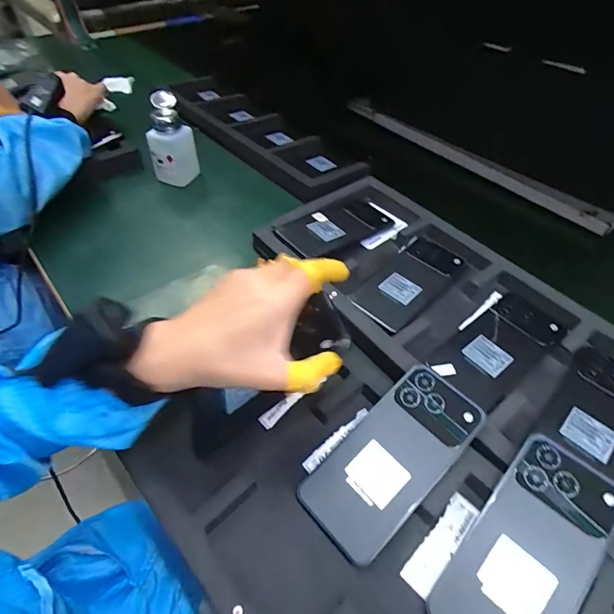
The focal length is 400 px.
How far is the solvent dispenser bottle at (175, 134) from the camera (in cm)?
62.6
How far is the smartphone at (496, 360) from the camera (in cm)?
43.1
